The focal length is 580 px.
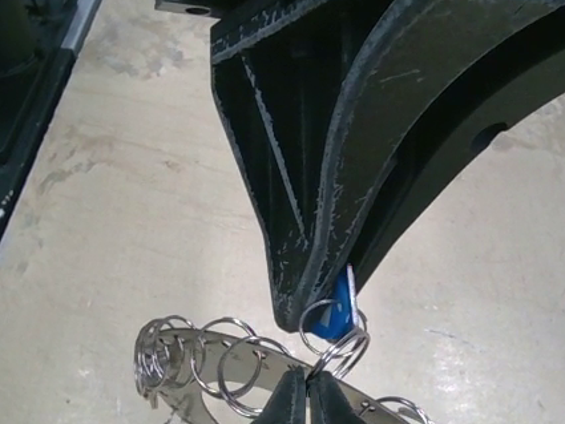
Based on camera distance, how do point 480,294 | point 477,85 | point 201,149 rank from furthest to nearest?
1. point 201,149
2. point 480,294
3. point 477,85

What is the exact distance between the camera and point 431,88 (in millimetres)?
105

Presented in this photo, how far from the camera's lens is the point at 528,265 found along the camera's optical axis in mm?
356

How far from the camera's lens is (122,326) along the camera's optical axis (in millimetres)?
322

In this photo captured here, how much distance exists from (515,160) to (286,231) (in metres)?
0.31

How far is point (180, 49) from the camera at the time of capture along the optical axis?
1.606 ft

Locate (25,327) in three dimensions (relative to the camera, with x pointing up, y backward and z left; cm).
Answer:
(-6.4, -32.1, 14.1)

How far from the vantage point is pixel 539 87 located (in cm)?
11.1

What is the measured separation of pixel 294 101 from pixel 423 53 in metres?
0.05

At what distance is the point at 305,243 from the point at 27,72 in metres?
0.37

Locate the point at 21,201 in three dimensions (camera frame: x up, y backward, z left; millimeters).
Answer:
(6, -380, 166)

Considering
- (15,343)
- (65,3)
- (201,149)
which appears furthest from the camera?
(65,3)

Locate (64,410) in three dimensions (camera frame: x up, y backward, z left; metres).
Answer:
(-0.101, -0.291, 0.110)

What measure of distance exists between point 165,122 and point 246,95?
0.28 m

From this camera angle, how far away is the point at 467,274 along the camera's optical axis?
350 mm

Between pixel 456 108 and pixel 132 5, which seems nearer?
pixel 456 108

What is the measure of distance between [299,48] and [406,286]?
23.4 cm

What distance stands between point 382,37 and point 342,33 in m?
0.03

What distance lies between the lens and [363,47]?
0.10 metres

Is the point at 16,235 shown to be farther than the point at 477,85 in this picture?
Yes

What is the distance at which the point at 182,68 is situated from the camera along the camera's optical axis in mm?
474

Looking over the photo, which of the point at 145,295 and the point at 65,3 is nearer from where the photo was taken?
the point at 145,295

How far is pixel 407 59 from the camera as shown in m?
0.10
